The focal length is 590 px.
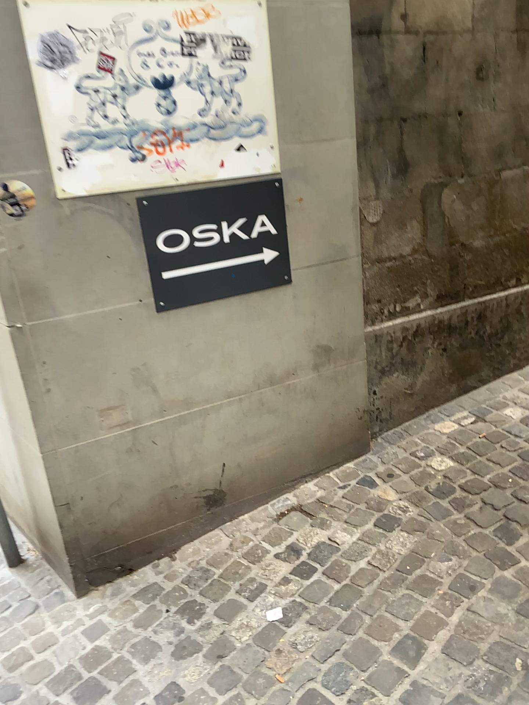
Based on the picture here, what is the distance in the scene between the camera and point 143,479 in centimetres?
224

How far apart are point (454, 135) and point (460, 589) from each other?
190 centimetres

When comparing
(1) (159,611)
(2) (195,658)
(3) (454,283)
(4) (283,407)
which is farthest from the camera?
(3) (454,283)

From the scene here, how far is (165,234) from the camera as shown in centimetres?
205

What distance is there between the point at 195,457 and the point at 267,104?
4.44 ft

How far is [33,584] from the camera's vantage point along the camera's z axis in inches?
92.7

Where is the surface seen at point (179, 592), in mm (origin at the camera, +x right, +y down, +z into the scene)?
(-303, 891, 2111)

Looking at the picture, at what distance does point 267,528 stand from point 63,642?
2.72 feet

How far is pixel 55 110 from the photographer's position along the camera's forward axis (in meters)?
1.78

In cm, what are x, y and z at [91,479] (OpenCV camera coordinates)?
(-63, 49, 214)

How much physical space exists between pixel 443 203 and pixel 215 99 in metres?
1.23

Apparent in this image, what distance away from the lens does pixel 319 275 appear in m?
2.38

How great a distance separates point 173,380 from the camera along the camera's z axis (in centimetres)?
220

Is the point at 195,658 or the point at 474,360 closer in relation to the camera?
the point at 195,658

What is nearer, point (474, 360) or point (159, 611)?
point (159, 611)

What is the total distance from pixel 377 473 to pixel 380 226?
3.56 feet

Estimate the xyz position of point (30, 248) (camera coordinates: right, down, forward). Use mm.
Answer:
(-737, -307, 1854)

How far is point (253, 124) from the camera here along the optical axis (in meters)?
2.09

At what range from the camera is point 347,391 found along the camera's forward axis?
2598 millimetres

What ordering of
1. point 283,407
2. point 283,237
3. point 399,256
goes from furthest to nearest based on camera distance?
point 399,256 > point 283,407 > point 283,237

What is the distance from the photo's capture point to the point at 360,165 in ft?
8.09

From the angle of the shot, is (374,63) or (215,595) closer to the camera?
(215,595)

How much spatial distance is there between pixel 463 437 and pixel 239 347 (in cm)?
115
